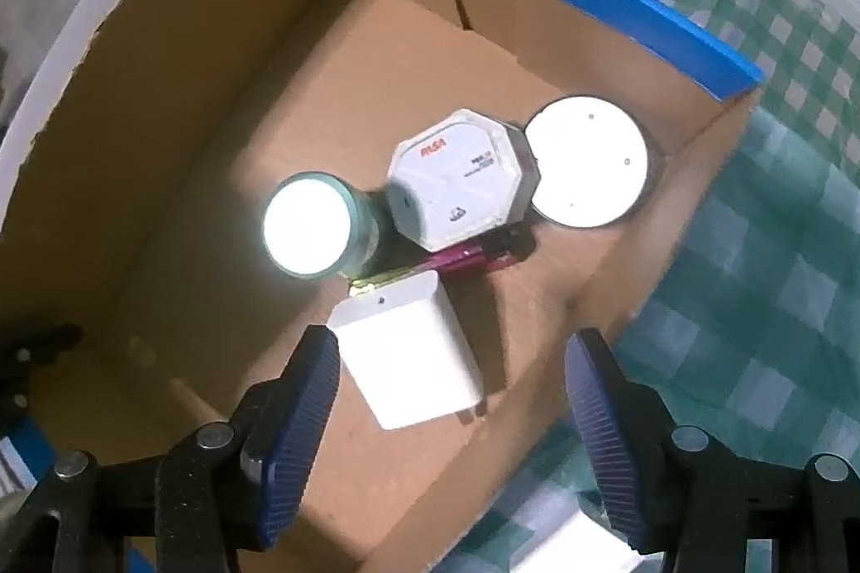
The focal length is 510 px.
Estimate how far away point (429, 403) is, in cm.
21.3
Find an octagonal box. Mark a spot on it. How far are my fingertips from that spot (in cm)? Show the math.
Where the fingertips would meet: pixel (454, 351), depth ≈ 12.9 cm
Octagonal box: pixel (460, 189), depth ≈ 21.7 cm
Ahead = object depth − fingertip depth = 21.7 − 12.9 = 8.8 cm
Right of the fingertips ≈ 0.3 cm
Down from the fingertips ≈ -4.5 cm
Distance = √(ahead² + right² + down²) = √(8.8² + 0.3² + (-4.5)²) = 9.9 cm
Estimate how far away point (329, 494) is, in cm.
24.2
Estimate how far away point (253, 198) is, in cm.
26.9
